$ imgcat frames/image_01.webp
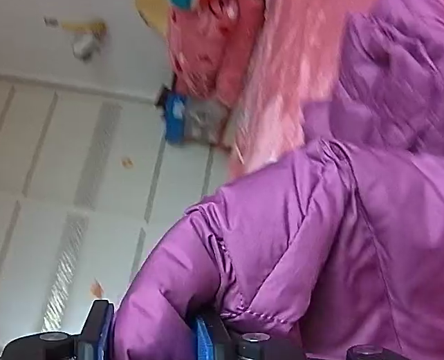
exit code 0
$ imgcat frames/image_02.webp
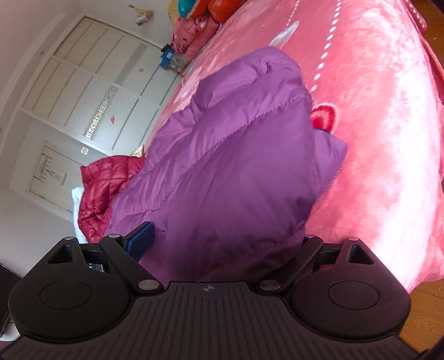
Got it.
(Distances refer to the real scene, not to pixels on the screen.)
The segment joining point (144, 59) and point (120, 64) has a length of 0.33m.
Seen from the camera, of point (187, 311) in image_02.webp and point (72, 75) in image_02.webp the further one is point (72, 75) in image_02.webp.
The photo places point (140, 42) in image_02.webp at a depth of 2.18m.
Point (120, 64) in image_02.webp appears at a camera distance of 2.15m.
